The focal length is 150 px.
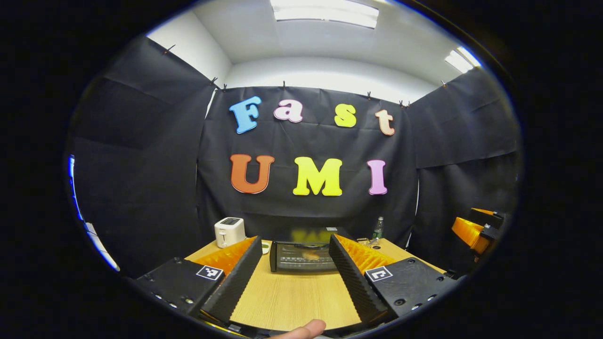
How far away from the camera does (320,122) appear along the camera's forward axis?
1.058 metres

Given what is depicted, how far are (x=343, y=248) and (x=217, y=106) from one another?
1338 mm

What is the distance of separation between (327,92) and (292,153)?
0.700m

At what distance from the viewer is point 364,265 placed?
7.8cm

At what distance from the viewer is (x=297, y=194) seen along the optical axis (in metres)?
0.959

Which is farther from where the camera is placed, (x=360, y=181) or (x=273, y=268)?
(x=360, y=181)

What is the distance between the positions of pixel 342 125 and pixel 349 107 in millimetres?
227

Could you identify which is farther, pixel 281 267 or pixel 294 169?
pixel 294 169

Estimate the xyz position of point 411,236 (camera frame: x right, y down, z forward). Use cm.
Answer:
(93.1, 60.6, 87.9)

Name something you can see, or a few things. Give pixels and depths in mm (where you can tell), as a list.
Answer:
- wooden worktop [291,296]
- electric oven [301,257]: 469 mm
- white toaster [229,231]: 612 mm
- bottle [377,229]: 723 mm

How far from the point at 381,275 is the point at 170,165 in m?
1.085

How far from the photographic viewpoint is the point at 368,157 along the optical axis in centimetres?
102.3

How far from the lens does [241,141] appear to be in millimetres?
1004

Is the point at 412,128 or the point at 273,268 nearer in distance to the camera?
the point at 273,268

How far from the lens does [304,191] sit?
96.6 cm

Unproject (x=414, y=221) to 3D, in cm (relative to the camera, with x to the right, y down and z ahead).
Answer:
(94.5, 47.0, 90.9)

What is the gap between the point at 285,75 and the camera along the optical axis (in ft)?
4.292

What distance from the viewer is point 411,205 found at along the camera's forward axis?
0.918 metres
